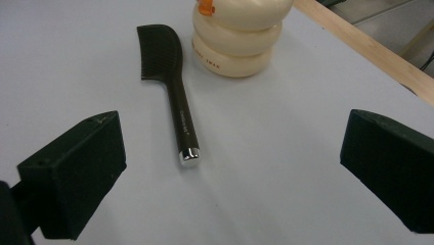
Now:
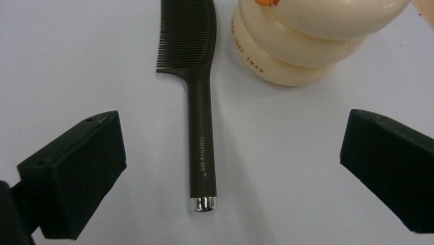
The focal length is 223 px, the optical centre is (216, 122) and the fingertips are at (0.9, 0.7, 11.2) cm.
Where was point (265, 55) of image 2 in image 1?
[218, 54]
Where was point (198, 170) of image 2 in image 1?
[182, 132]
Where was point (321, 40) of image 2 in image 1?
[252, 32]
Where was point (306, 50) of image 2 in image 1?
[244, 41]
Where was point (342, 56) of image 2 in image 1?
[272, 41]
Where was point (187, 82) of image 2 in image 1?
[165, 82]
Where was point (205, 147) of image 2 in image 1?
[185, 117]
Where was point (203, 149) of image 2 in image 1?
[183, 118]
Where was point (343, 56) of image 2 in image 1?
[273, 41]
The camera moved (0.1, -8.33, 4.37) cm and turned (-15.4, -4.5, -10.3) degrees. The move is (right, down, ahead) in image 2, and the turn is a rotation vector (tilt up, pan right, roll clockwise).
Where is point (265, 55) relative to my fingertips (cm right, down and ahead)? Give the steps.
Match in image 1: (218, 54)
Lens distortion: small
Without the rotation = (218, 54) rotated by (15.4, 4.5, 10.3) degrees = (257, -16)
Parallax in y = -16 − 55 = -71 px
Pixels from centre = -16 − 122 = -138 px
Depth = (focal length × move down − pixels from centre × move ahead) ÷ parallax = (223 × (-8.33) − (-138) × 4.37) ÷ (-71) = (-1857.59 − (-603.06)) ÷ (-71) = -1254.53 ÷ (-71) = 17.7 cm
Right of the camera = (x − centre x) × depth ÷ focal length = (265 − 216) × 17.7 ÷ 223 = 3.9 cm
Down from the camera = (y − centre y) × depth ÷ focal length = (55 − 122) × 17.7 ÷ 223 = -5.3 cm
Offset = (right, down, depth) − fingertips = (3.9, -5.3, 17.7) − (0.9, 0.7, 11.2) = (3.0, -6.0, 6.5) cm
Is that point where the fingertips would close? no
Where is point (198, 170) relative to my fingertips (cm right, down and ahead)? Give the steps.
Match in image 1: (182, 132)
Lens distortion: small
Without the rotation = (182, 132) rotated by (15.4, 4.5, 10.3) degrees = (203, 67)
Parallax in y = 67 − 170 = -103 px
Pixels from centre = 67 − 122 = -55 px
Depth = (focal length × move down − pixels from centre × move ahead) ÷ parallax = (223 × (-8.33) − (-55) × 4.37) ÷ (-103) = (-1857.59 − (-240.35)) ÷ (-103) = -1617.24 ÷ (-103) = 15.7 cm
Right of the camera = (x − centre x) × depth ÷ focal length = (198 − 216) × 15.7 ÷ 223 = -1.3 cm
Down from the camera = (y − centre y) × depth ÷ focal length = (170 − 122) × 15.7 ÷ 223 = 3.4 cm
Offset = (right, down, depth) − fingertips = (-1.3, 3.4, 15.7) − (0.9, 0.7, 11.2) = (-2.2, 2.7, 4.5) cm
Is that point where the fingertips would close? no
